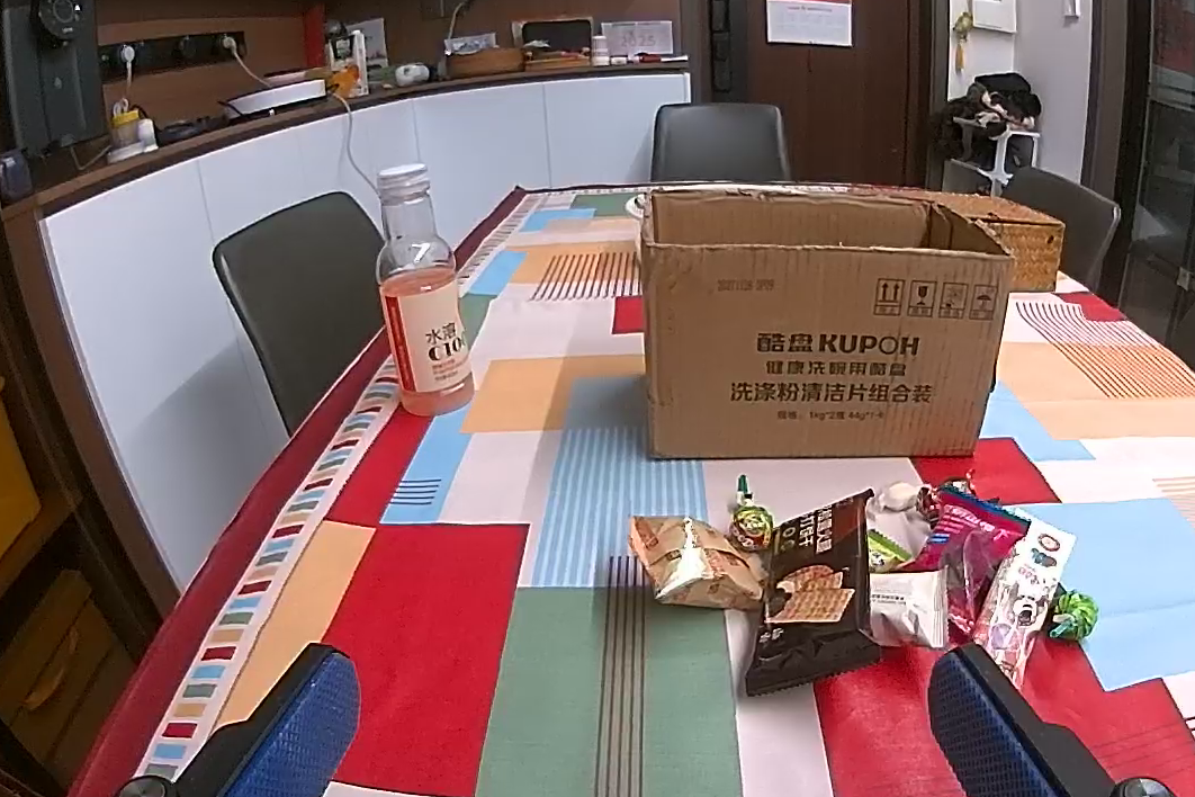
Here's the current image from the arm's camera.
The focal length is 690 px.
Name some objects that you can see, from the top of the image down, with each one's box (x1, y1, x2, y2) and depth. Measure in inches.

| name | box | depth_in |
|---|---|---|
| dark gray chair | [650, 102, 790, 183] | 71.0 |
| clear plastic bottle | [376, 164, 475, 415] | 19.2 |
| dark gray chair | [1003, 167, 1121, 289] | 33.0 |
| cardboard box | [641, 188, 1013, 458] | 15.9 |
| dark gray chair | [213, 192, 383, 433] | 35.7 |
| brown woven basket | [935, 194, 1064, 292] | 28.6 |
| green wrapped candy | [728, 474, 776, 553] | 14.7 |
| black snack package | [745, 491, 881, 696] | 11.4 |
| brown snack package | [628, 517, 764, 609] | 12.8 |
| white snack package | [973, 519, 1076, 688] | 12.3 |
| white snack package | [869, 570, 949, 650] | 11.9 |
| green wrapped candy | [1049, 589, 1098, 642] | 11.6 |

